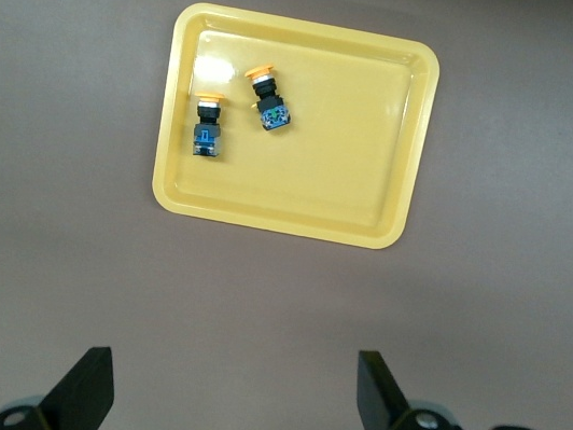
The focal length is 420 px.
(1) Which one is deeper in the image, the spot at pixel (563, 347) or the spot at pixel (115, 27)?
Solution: spot at pixel (563, 347)
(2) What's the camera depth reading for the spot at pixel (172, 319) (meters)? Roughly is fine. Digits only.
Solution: 0.59
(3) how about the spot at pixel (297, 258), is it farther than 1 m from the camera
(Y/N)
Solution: N
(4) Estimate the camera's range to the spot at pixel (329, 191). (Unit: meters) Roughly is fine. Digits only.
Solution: 0.57
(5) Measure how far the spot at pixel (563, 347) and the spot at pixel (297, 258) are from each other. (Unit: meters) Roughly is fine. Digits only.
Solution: 0.40
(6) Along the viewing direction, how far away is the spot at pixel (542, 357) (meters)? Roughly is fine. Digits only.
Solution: 0.61
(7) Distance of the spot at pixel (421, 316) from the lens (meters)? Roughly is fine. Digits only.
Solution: 0.60
